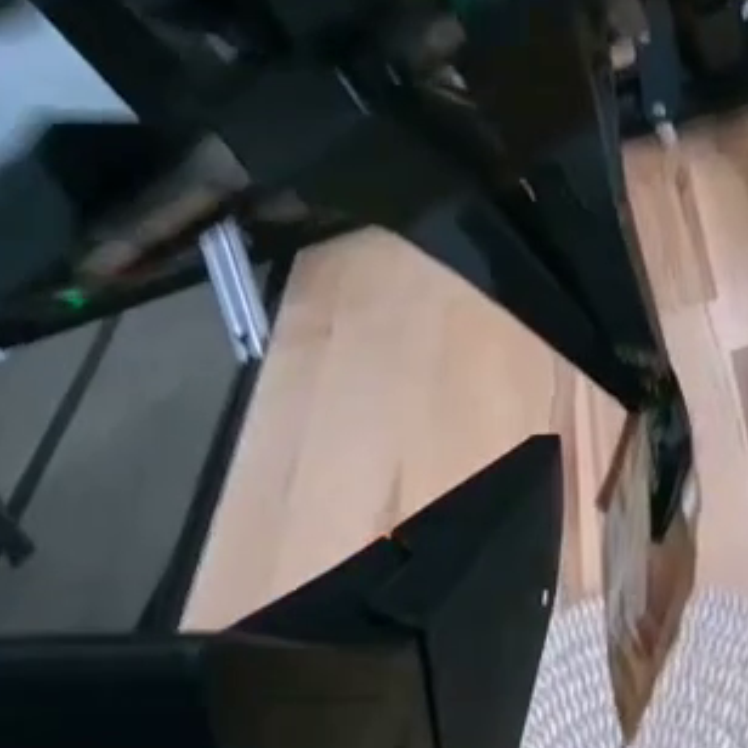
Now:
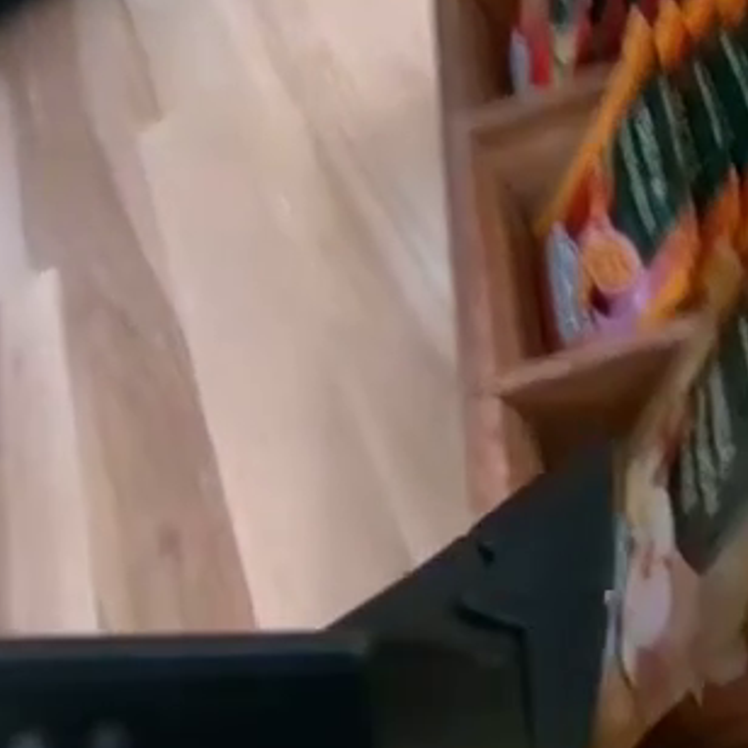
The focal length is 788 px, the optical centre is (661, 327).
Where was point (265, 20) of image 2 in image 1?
out of view
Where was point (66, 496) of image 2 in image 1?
out of view
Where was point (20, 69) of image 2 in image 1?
out of view
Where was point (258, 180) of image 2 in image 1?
out of view
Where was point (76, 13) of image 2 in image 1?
out of view
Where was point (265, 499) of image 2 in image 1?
out of view
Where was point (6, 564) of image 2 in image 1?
out of view
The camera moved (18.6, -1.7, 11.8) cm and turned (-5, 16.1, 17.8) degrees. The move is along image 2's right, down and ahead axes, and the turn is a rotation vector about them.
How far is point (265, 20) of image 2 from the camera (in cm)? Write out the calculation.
In image 1: out of view, so can't triangulate
Depth by eye ≈ 34.1 cm
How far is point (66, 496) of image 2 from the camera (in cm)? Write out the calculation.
In image 1: out of view, so can't triangulate
Depth by eye ≈ 23.9 cm
